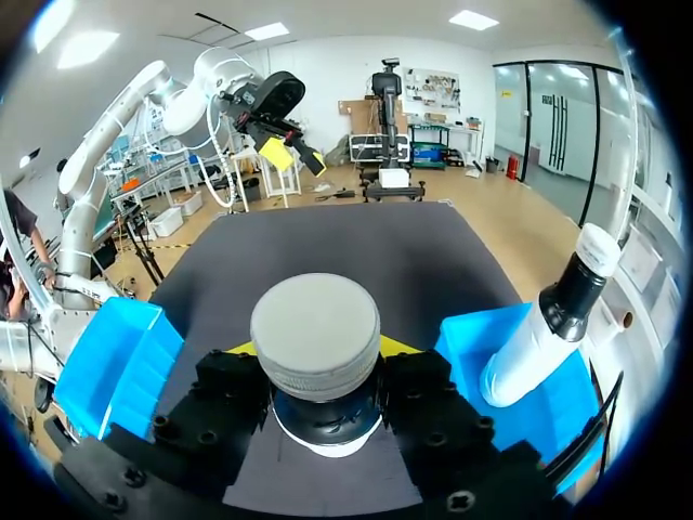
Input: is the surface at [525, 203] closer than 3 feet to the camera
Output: no
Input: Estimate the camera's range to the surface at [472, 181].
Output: about 9.4 feet
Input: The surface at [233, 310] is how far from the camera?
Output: about 1.1 feet
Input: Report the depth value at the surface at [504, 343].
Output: about 0.7 feet
